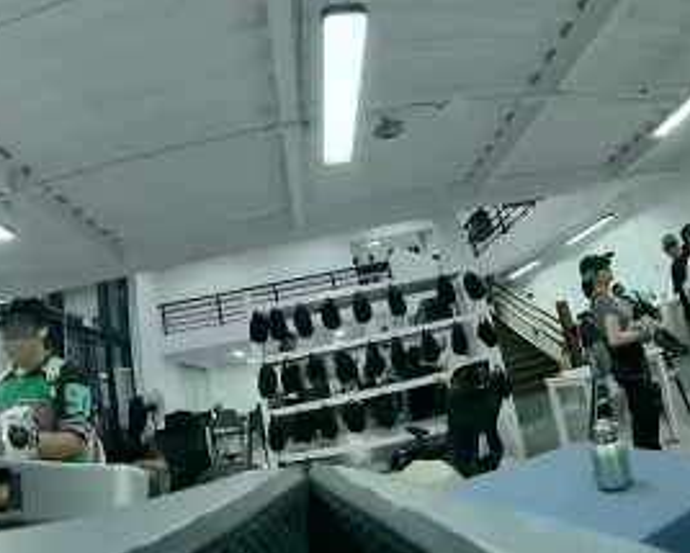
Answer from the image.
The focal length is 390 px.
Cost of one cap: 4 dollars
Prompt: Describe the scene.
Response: This is a large indoor workspace with a white ceiling and long bright lights. Rows of dark items hang on a white rack in the middle, with a railing and stairs behind it. People in caps stand on the left and right, and a metallic bottle sits on a blue surface.

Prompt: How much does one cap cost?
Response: One cap costs 4 dollars.

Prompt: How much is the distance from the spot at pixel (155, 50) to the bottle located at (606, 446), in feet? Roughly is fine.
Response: 8 feet

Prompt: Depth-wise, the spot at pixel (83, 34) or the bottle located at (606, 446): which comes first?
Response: the bottle located at (606, 446)

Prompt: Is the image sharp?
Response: No, the image is rather blurry and low in detail.

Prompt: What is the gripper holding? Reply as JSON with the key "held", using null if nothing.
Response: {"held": null}

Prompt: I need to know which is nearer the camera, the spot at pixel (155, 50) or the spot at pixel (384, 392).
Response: the spot at pixel (155, 50)

